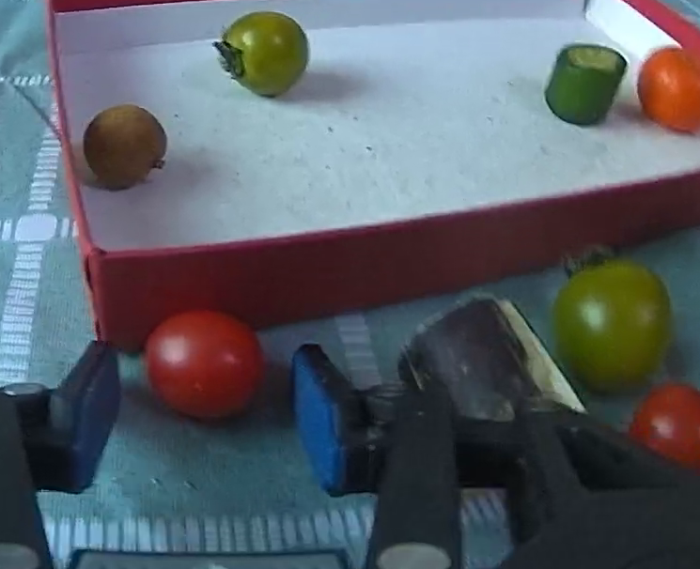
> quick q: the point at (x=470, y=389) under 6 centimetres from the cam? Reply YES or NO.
NO.
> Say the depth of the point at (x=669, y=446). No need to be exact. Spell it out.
Fifteen centimetres.
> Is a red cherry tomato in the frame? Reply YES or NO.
YES.
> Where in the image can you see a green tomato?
(x=613, y=323)
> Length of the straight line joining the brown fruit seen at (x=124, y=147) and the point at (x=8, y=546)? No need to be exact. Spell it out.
Sixteen centimetres.
